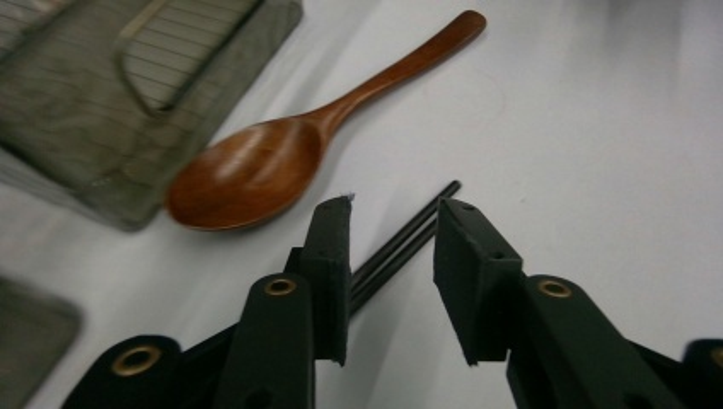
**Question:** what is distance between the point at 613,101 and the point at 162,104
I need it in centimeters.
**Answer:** 20.1

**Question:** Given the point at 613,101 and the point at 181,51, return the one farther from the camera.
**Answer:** point at 613,101

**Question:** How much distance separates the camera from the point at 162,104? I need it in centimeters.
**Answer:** 13.0

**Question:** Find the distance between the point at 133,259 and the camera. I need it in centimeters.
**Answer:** 14.1

